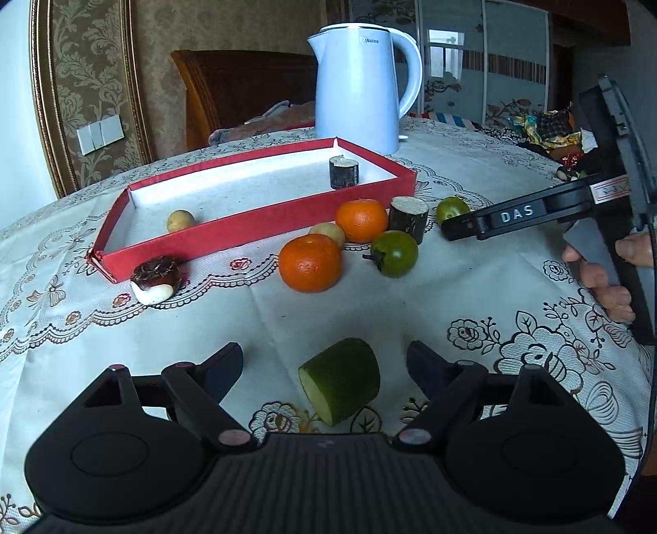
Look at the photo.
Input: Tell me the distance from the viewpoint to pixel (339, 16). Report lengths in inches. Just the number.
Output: 90.9
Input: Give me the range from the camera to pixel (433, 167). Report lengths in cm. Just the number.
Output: 42.5
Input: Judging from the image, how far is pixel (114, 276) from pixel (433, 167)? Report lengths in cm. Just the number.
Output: 43.1
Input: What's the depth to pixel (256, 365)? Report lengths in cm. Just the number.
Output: 16.4
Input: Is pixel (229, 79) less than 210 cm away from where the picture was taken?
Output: yep
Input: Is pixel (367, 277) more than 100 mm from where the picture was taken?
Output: yep
